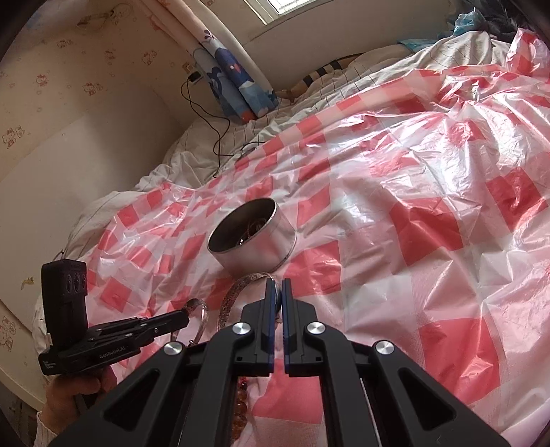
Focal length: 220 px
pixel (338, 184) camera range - 26 centimeters.
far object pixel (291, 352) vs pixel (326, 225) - Pixel (326, 225).
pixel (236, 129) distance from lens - 84 centimeters.
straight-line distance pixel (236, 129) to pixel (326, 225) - 76 centimeters.
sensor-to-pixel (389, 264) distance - 15 centimeters.
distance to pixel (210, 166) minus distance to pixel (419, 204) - 67 centimeters.
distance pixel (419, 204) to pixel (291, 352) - 15 centimeters.
